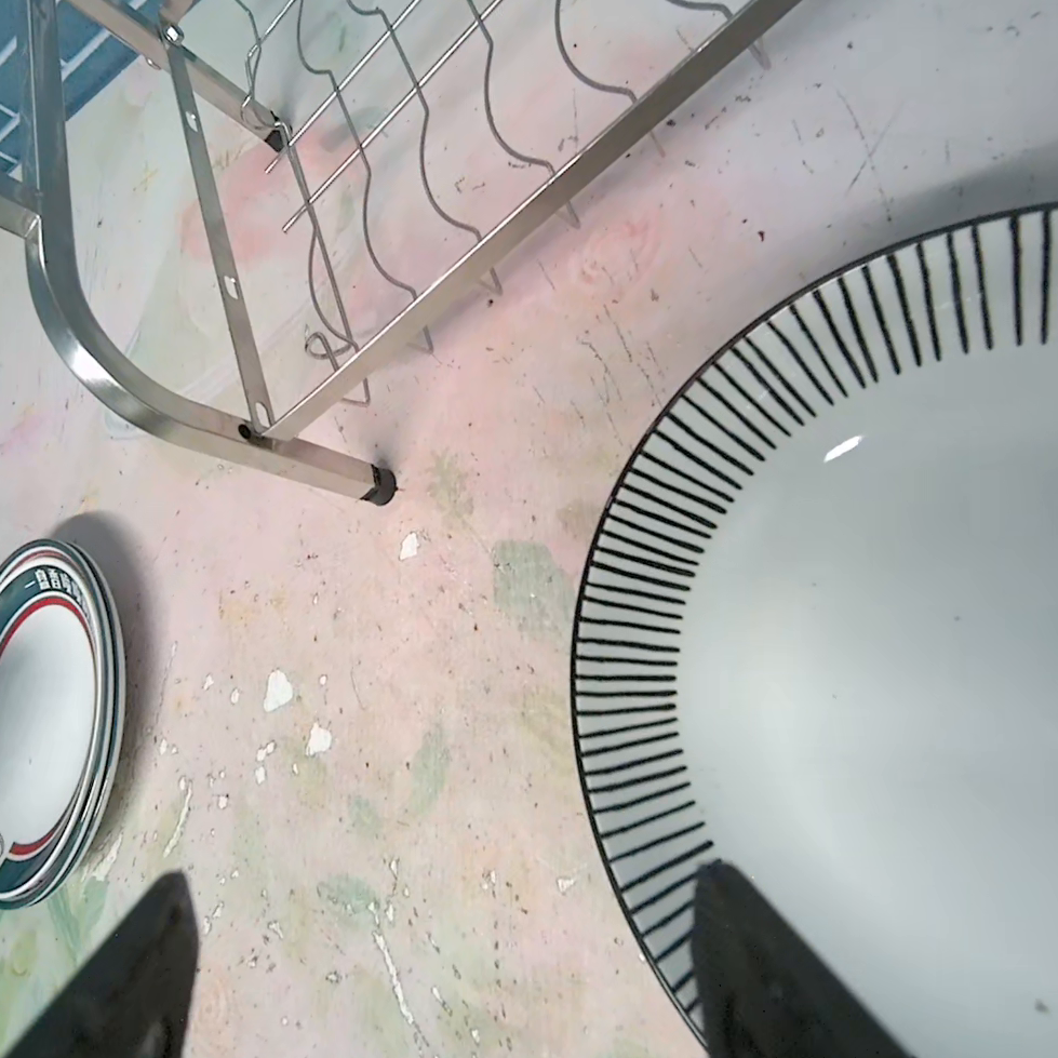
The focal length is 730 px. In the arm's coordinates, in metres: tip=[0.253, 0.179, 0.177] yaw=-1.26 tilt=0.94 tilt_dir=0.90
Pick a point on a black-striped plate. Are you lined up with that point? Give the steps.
Black-striped plate: at (1018, 613)
Where the gripper would land if it went straight down: (738, 797)
Offset right in the picture ≈ 0.068 m
Offset up in the picture ≈ 0.043 m
Picture right, in the arm's axes = (cos(yaw), sin(yaw)) = (cos(-1.26), sin(-1.26)) = (0.306, -0.952)
Picture up, in the arm's axes = (-sin(yaw), cos(yaw)) = (0.952, 0.306)
Move = offset right × picture right + offset up × picture up = 0.068 × (0.306, -0.952) + 0.043 × (0.952, 0.306) = (0.062, -0.052) m
New position = tip + move = (0.253, 0.179) + (0.062, -0.052) = (0.315, 0.127) m
Distance to move = √(0.062² + (-0.052)²) = 0.081 m
Lined up (within 0.02 m)? 0.081 ≥ 0.02, so no
